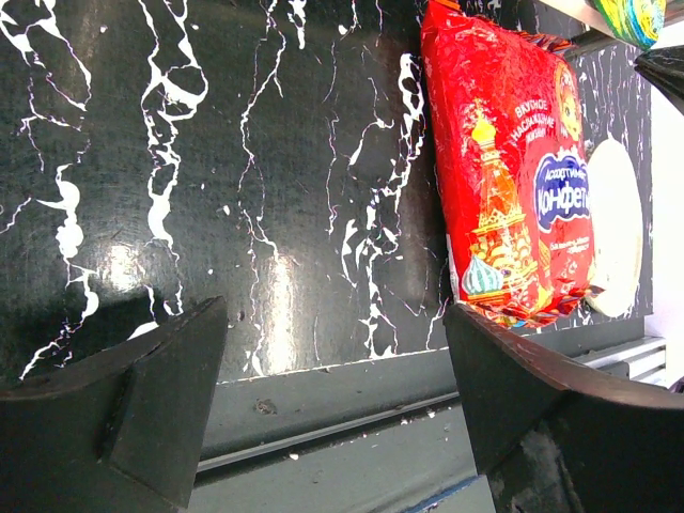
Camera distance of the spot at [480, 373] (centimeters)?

11.7

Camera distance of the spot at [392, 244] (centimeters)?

26.8

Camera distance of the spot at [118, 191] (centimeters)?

16.6

